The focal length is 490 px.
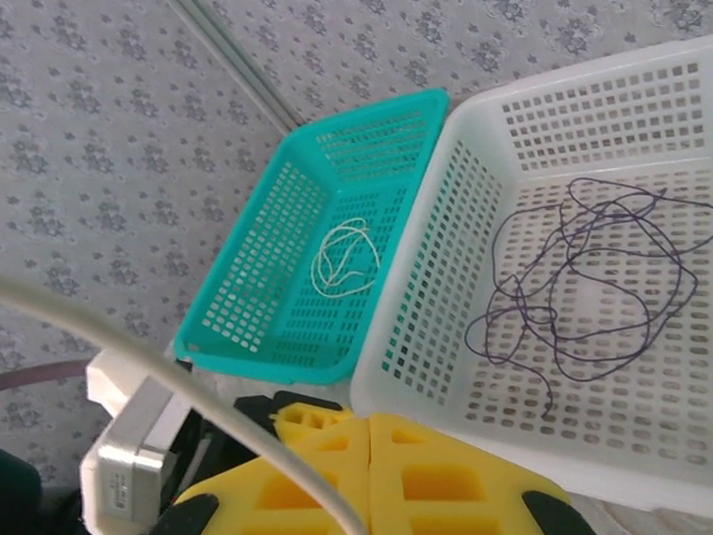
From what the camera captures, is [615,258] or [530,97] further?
[530,97]

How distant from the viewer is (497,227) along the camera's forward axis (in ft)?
1.637

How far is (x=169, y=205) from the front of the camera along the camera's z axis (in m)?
0.799

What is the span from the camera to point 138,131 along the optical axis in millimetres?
751

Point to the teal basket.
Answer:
(250,255)

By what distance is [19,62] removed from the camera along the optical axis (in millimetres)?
631

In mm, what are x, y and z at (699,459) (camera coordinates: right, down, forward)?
(221, 124, 309)

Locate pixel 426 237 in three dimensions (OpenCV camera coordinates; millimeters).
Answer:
(63, -28, 437)

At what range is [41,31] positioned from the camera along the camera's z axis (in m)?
0.647

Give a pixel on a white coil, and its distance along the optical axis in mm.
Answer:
[344, 259], 616 mm

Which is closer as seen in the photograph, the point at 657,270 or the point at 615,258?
the point at 657,270

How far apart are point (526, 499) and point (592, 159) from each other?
0.478 m

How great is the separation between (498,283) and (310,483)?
430mm

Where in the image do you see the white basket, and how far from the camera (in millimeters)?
(443,243), 447 millimeters

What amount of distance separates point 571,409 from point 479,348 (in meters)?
0.095

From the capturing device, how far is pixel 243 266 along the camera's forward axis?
1.969ft

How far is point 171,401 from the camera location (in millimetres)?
184

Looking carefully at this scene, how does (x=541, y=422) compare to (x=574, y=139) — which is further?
(x=574, y=139)

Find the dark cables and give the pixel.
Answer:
[580,261]

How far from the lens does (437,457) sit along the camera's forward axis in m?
0.073

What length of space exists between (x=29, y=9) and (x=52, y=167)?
0.206m
